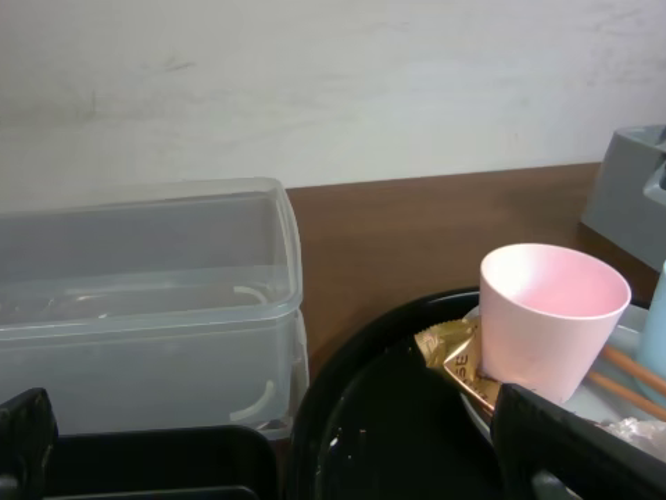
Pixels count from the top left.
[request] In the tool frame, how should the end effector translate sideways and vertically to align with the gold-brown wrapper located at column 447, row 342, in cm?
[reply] 10.8 cm right; 10.5 cm down.
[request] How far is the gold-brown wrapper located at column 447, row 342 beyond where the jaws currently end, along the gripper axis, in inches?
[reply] 6.3 in.
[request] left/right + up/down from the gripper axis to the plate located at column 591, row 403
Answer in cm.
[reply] 20.5 cm right; 14.5 cm down.
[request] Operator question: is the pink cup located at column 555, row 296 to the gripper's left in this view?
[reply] No.
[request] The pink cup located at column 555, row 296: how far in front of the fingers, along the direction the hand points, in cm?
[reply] 17.5 cm.
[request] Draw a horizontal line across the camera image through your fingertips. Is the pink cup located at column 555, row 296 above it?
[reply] Yes.
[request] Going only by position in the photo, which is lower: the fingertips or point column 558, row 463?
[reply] Point column 558, row 463.
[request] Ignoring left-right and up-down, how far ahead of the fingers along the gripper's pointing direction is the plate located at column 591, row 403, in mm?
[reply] 147 mm.
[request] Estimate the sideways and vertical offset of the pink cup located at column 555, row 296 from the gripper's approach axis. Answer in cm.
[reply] 17.9 cm right; 8.1 cm down.
